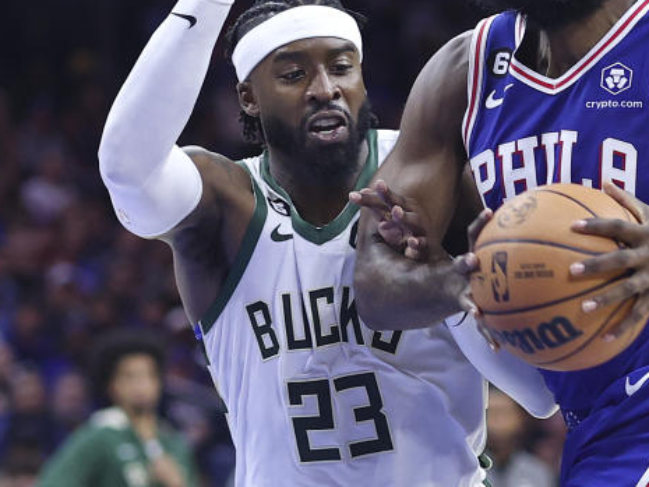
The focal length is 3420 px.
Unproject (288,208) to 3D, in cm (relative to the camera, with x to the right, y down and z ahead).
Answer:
(-9, -9, 868)

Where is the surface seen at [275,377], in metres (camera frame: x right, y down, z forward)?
(-0.12, 0.33, 8.36)

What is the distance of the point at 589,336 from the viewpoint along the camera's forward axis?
6.59m

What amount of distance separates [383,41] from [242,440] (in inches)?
952

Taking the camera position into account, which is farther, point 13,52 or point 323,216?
point 13,52

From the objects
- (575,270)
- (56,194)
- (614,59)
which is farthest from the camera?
(56,194)

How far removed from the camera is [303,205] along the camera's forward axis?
8.74 m

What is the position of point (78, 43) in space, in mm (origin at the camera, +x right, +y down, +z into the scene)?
(-2244, -1825, 31366)

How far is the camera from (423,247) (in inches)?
305

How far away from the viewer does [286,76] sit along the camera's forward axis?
873 centimetres

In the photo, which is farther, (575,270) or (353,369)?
(353,369)

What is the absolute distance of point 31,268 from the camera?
2416 centimetres

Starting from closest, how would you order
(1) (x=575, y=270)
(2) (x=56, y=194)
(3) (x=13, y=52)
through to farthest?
(1) (x=575, y=270), (2) (x=56, y=194), (3) (x=13, y=52)

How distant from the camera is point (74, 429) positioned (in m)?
20.6

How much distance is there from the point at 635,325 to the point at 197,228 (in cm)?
225

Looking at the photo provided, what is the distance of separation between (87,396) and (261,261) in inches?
505

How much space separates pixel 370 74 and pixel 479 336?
24124mm

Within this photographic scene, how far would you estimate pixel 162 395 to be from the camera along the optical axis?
22.2 meters

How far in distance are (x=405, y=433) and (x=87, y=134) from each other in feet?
66.3

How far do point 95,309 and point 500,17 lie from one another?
14958 millimetres

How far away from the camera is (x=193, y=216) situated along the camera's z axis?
8466 millimetres

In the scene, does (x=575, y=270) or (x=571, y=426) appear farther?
(x=571, y=426)

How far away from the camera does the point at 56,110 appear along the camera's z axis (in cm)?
2993
